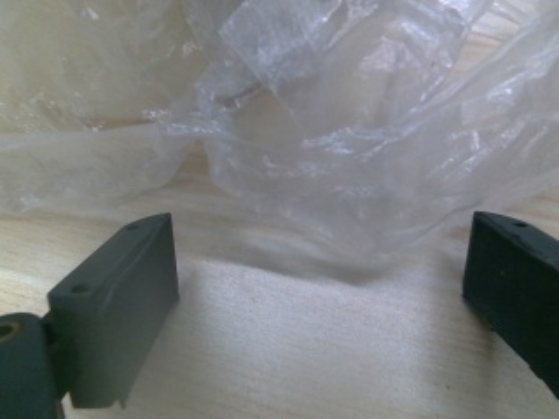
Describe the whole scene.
A crumpled, see-through sheet of plastic, which looks like a bag, lies across the top of the view on a pale wood-grain surface. Two dark gripper fingers reach in from the left and right edges, with nothing held between them.
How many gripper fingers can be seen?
Two
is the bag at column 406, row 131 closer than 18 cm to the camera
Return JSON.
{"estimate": true}
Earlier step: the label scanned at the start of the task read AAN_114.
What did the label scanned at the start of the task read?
The label read AAN_114.
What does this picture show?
It shows a close view of crumpled clear plastic on a light wood-grain surface, with a dark gripper finger on each side.
